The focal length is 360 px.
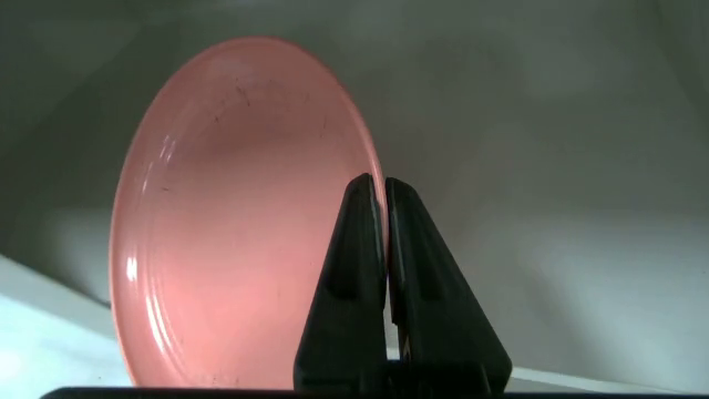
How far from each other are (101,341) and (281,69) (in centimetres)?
23.1

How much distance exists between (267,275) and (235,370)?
4.4cm

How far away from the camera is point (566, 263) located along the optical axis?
7.12 inches

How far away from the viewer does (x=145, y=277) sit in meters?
0.186

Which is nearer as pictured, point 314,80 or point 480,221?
point 314,80

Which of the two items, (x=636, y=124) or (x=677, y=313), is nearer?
(x=677, y=313)

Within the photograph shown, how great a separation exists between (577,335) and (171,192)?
8.10 inches

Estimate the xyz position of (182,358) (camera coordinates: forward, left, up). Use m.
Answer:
(0.173, 0.083, -0.075)

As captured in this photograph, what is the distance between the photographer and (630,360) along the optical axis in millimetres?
148

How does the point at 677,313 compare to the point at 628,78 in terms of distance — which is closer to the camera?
the point at 677,313

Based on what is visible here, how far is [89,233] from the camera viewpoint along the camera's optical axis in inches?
11.87

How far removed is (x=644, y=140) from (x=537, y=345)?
0.473 feet

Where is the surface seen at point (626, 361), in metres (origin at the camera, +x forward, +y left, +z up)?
(0.148, -0.112, -0.066)

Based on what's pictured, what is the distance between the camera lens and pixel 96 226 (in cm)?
30.6

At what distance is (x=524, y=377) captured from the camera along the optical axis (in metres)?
0.155

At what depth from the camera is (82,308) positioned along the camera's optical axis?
0.250m

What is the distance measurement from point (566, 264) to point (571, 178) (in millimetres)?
58

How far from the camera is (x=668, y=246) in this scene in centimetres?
17.1

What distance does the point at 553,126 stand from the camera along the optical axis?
240 millimetres

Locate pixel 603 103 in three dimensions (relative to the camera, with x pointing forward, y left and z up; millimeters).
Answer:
(239, -166, 66)
